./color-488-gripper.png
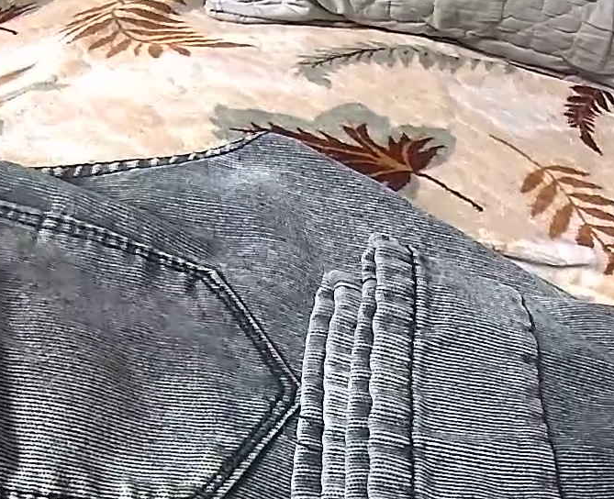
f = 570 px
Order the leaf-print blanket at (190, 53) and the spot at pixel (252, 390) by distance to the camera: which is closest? spot at pixel (252, 390)
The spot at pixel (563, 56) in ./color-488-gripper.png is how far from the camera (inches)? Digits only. 19.4
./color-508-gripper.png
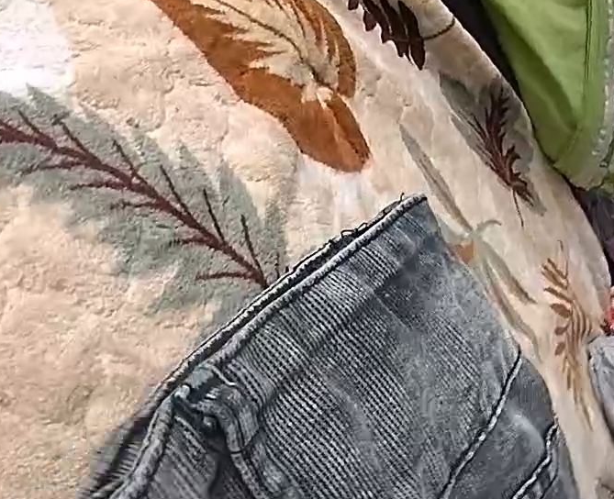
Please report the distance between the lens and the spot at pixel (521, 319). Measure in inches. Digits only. 14.2
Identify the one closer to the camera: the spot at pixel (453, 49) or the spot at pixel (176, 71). spot at pixel (176, 71)
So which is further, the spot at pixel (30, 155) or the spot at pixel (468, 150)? spot at pixel (468, 150)
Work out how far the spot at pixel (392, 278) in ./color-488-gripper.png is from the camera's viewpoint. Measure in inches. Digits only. 7.9
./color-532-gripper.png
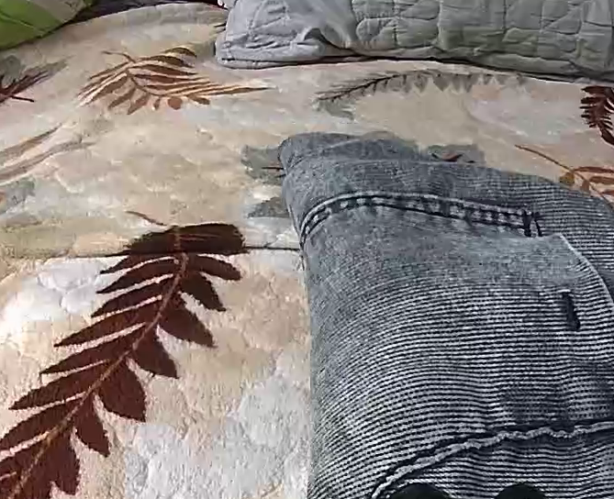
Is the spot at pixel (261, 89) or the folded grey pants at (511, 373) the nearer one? folded grey pants at (511, 373)
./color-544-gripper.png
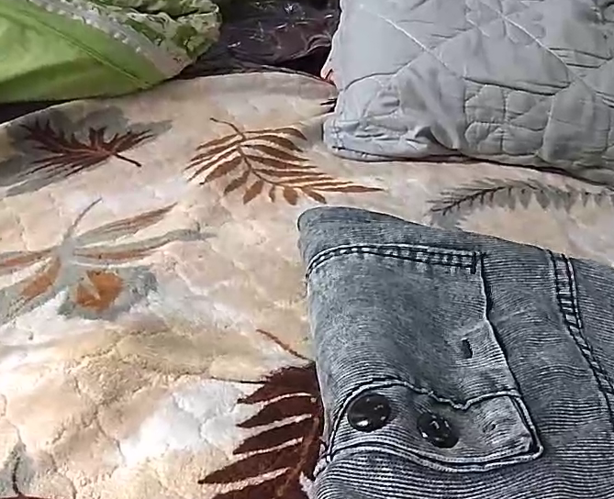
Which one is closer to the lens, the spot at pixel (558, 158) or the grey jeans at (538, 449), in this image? grey jeans at (538, 449)
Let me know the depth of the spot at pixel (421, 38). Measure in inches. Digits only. 18.8
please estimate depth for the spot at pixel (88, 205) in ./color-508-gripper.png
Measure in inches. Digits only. 5.4
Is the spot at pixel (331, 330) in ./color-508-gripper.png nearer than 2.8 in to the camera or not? No
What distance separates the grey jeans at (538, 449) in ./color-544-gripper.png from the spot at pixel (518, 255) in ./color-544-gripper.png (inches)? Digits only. 4.5
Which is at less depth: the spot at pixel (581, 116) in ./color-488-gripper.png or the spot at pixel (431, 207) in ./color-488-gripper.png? spot at pixel (431, 207) in ./color-488-gripper.png
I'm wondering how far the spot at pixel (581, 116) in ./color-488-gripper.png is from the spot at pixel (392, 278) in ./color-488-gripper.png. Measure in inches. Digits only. 14.9
